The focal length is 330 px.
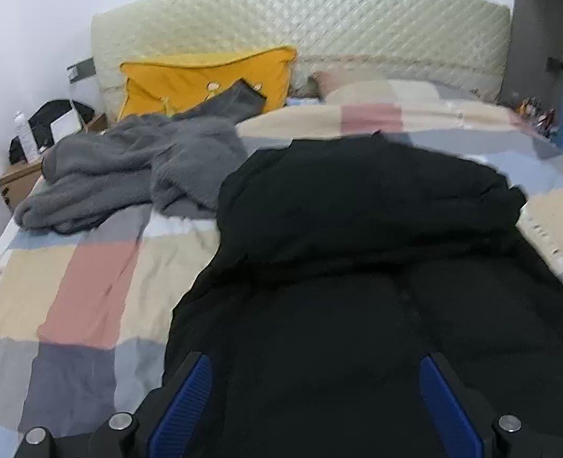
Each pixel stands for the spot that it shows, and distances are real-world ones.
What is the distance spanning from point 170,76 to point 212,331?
1.005 m

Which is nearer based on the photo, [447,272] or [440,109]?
[447,272]

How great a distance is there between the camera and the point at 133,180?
603 mm

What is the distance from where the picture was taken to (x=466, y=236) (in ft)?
1.193

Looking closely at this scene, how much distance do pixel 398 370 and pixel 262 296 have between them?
0.553 feet

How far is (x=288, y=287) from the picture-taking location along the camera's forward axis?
35.6 centimetres

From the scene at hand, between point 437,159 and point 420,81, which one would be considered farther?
point 420,81

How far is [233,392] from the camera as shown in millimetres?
279

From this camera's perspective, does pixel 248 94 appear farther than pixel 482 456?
Yes

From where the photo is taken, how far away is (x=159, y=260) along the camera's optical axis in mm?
472

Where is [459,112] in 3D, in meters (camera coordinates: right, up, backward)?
(0.579, 0.410, -0.925)

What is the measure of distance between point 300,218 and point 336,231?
4.4 centimetres

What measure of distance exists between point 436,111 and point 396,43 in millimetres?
380

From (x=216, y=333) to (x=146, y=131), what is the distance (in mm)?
594

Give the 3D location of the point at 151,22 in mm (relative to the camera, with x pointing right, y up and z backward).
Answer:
(-506, 787, -978)

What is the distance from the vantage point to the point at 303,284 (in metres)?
0.355

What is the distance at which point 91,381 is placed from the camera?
0.315 meters

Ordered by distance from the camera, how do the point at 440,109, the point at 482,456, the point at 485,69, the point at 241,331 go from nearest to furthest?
the point at 482,456
the point at 241,331
the point at 440,109
the point at 485,69

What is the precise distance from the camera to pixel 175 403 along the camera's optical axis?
0.077 metres

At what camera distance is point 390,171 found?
368 millimetres

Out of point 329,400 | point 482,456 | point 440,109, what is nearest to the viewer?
point 482,456

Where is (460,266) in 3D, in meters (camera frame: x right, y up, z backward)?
(0.213, -0.040, -0.345)

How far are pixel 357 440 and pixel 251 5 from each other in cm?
126.9
